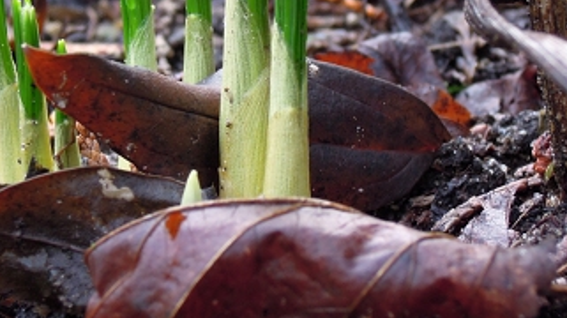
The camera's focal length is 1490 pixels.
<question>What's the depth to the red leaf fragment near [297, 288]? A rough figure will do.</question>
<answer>Around 0.26 metres.</answer>
